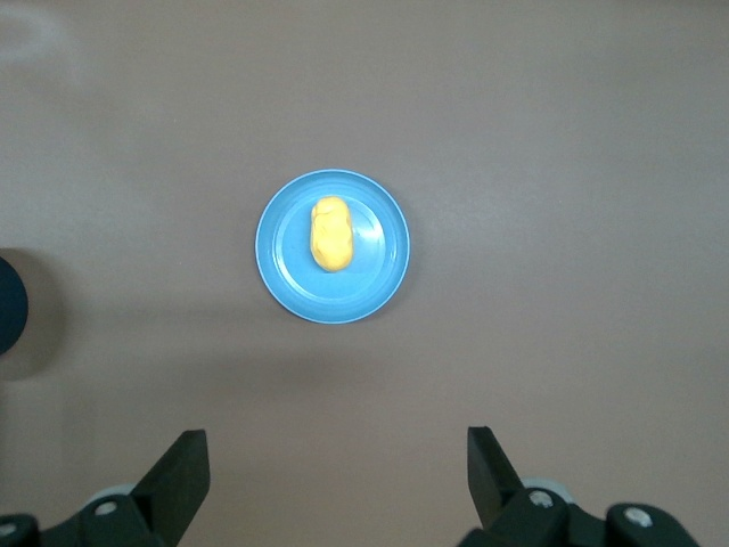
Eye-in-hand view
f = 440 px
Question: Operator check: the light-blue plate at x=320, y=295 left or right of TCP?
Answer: left

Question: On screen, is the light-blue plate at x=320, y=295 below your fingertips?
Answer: no

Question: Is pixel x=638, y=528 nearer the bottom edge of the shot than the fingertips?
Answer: yes

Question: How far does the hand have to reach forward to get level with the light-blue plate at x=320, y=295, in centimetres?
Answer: approx. 41.8 cm

